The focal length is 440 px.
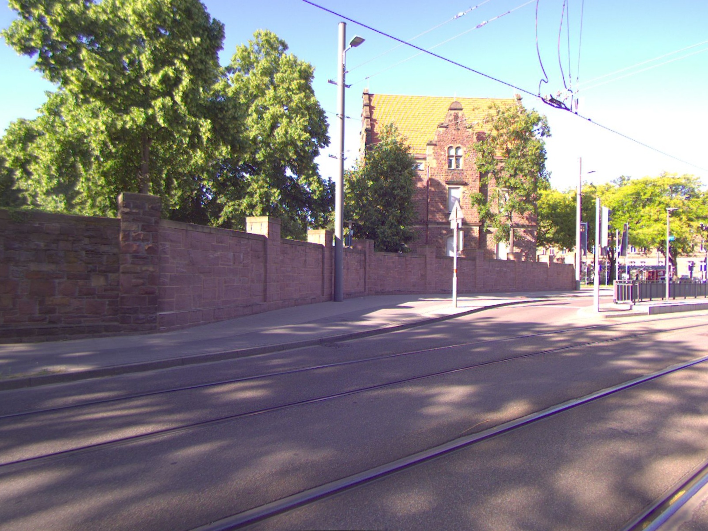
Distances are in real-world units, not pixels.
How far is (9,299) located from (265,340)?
15.0 feet

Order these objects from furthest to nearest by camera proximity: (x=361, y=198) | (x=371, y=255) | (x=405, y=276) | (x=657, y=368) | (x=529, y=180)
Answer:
(x=529, y=180) > (x=361, y=198) > (x=405, y=276) > (x=371, y=255) > (x=657, y=368)

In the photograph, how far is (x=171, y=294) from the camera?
945 cm

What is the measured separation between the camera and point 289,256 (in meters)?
14.4

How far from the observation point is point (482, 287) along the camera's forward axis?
28.3 m

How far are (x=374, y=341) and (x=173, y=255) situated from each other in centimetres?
471

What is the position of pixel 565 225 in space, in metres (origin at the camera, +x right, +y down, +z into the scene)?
(28.76, -5.20, 60.18)

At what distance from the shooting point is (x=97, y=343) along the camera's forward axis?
753 centimetres

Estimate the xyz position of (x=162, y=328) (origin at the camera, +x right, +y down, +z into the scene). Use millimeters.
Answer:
(-4014, 1272, 9007)

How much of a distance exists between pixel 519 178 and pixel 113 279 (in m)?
43.3

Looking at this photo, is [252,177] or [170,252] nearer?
[170,252]

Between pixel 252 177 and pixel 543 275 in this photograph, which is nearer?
pixel 252 177

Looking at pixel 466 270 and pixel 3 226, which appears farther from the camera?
pixel 466 270

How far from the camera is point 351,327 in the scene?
1034 cm

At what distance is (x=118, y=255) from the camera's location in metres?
8.58

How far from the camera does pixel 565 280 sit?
36.7 metres

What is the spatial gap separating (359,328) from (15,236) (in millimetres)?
7021

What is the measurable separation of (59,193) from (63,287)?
30.0 feet

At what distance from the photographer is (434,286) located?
82.4 feet

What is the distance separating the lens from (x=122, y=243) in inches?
339

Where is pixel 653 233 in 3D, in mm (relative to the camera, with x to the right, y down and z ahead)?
(31715, -3205, 46999)

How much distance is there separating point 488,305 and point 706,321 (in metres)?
6.92

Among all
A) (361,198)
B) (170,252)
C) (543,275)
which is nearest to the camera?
(170,252)
